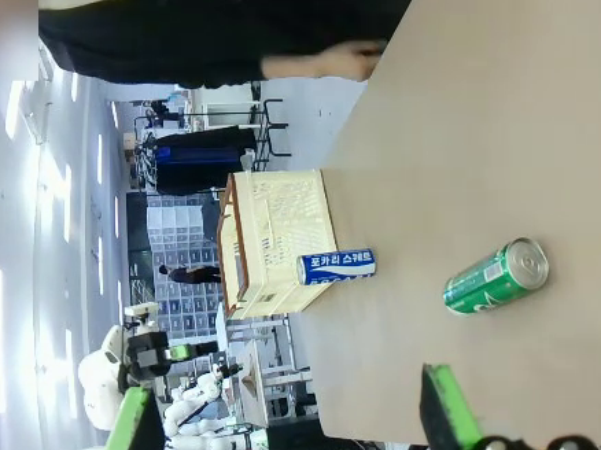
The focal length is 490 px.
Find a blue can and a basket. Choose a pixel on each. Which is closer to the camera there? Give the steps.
Blue can: at (335, 268), depth ≈ 84.9 cm
Basket: at (277, 227), depth ≈ 103.4 cm
Comparison: 84.9 < 103.4
Closer: blue can
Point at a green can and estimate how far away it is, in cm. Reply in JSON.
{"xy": [496, 279], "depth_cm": 46.0}
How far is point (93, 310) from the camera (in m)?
4.98
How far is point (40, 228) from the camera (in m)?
3.98
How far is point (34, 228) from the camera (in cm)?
386.6
